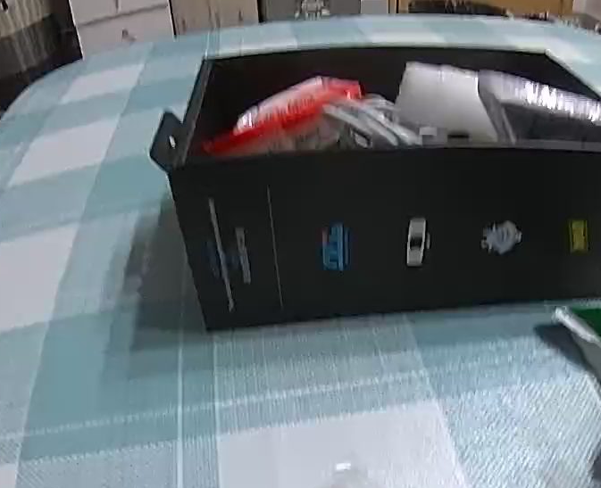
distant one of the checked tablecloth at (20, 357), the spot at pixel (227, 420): The checked tablecloth at (20, 357)
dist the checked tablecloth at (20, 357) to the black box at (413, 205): 6.7 inches
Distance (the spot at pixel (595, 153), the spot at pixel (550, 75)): 4.2 inches
